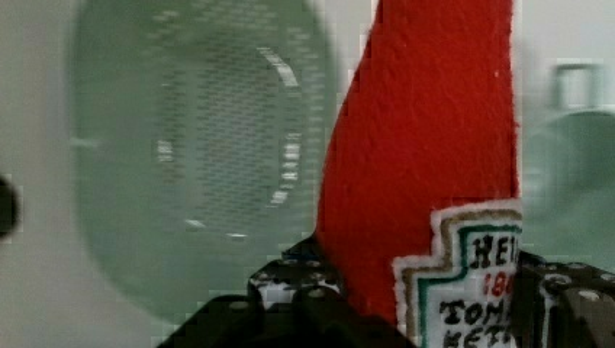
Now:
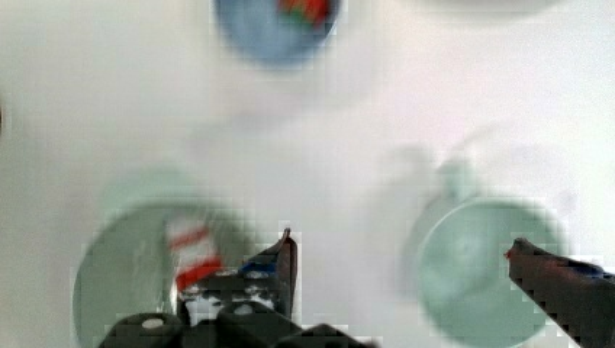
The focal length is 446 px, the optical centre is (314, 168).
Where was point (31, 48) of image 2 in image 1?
out of view
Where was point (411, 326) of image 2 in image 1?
out of view
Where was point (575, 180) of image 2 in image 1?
out of view
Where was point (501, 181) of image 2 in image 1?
out of view
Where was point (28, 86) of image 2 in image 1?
out of view
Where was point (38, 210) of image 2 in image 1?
out of view
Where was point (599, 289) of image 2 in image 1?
on the gripper
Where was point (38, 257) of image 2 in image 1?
out of view
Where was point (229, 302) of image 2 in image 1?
on the gripper
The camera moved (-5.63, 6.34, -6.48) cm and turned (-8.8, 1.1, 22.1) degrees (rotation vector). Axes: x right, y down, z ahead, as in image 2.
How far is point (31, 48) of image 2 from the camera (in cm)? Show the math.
Match in image 1: out of view, so can't triangulate
Estimated depth ≈ 40.7 cm
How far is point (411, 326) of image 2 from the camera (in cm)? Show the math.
Match in image 1: out of view, so can't triangulate
Estimated depth ≈ 41.6 cm
